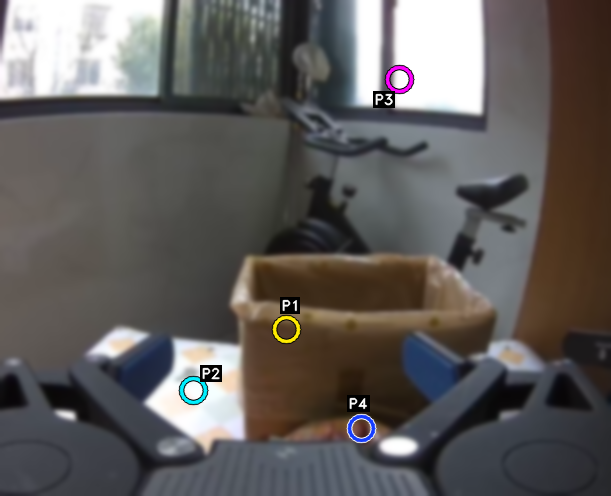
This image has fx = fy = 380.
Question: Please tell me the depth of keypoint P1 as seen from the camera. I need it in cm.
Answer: 37.2

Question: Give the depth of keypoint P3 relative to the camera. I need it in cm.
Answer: 168.1

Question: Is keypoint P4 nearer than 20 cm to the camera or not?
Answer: no

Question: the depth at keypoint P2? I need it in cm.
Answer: 57.5

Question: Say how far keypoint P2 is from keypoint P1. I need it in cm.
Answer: 30.5

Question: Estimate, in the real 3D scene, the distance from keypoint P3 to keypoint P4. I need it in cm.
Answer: 172.1

